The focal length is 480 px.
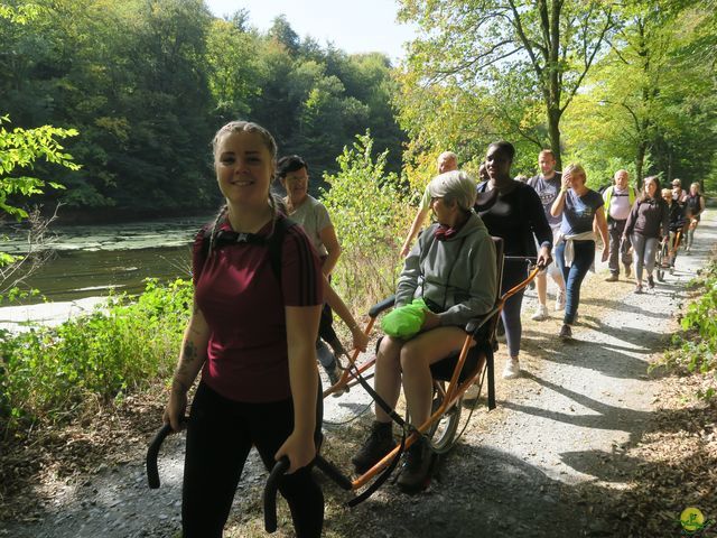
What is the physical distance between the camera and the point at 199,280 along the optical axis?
182 centimetres

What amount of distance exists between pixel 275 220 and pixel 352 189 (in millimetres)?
6439

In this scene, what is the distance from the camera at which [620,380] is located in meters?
4.67

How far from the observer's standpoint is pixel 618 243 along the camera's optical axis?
368 inches

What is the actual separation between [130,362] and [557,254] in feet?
17.8

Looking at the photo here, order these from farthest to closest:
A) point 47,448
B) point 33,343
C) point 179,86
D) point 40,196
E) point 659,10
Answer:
point 179,86 → point 40,196 → point 659,10 → point 33,343 → point 47,448

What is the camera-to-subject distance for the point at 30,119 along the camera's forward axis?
26.4 metres

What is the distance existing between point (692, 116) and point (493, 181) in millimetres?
22029

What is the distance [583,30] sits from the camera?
13344mm

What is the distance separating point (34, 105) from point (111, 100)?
798 centimetres

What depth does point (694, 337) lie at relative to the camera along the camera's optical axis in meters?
5.49

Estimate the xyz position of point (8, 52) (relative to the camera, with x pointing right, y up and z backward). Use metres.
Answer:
(-18.71, 11.59, -25.55)

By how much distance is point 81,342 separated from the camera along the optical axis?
4.66 meters

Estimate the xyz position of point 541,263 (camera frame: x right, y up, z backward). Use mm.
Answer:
(1581, 44, -4125)

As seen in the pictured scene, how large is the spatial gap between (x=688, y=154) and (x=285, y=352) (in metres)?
42.1

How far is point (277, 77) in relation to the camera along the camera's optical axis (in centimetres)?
5897

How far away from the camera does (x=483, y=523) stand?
2666 mm

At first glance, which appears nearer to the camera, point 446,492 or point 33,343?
point 446,492

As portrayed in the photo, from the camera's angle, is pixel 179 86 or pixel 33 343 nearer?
pixel 33 343

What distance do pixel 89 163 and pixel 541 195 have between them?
31.5 m

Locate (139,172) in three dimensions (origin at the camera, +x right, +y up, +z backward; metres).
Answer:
(-15.04, 6.65, -32.81)

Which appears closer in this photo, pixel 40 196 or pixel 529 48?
pixel 529 48

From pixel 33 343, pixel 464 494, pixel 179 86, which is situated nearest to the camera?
pixel 464 494
